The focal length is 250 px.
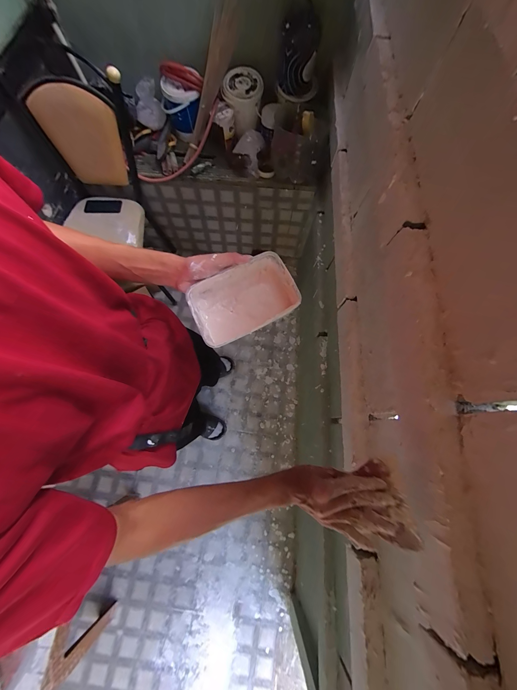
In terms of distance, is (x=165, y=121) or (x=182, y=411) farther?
(x=165, y=121)

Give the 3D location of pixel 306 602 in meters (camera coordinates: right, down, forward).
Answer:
(0.206, 1.115, 1.089)

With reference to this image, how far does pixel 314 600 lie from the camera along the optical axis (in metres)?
1.082

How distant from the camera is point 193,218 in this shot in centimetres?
142.0

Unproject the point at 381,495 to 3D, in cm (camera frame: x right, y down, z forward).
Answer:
(16.9, 20.6, 34.4)

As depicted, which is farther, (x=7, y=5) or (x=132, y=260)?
(x=7, y=5)

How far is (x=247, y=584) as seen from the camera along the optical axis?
1186 mm

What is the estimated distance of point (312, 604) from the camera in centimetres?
107.5

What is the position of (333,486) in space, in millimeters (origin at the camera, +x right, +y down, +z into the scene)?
(109, 205, 365)

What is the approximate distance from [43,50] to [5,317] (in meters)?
1.372

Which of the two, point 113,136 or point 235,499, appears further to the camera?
point 113,136

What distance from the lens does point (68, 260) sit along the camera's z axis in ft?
0.873

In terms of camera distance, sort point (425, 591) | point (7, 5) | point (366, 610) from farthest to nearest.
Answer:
point (7, 5), point (366, 610), point (425, 591)

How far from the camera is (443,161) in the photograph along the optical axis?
434mm

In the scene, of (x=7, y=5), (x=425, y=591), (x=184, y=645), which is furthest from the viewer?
(x=184, y=645)

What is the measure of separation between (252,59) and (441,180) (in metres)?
1.141

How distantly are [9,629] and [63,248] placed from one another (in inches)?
13.06

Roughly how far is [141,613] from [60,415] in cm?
151.1

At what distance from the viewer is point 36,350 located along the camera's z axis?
209 mm

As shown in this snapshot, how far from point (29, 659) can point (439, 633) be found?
46.05 inches

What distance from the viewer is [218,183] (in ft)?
4.017

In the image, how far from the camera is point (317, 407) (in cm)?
140.2

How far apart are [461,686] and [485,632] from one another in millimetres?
61
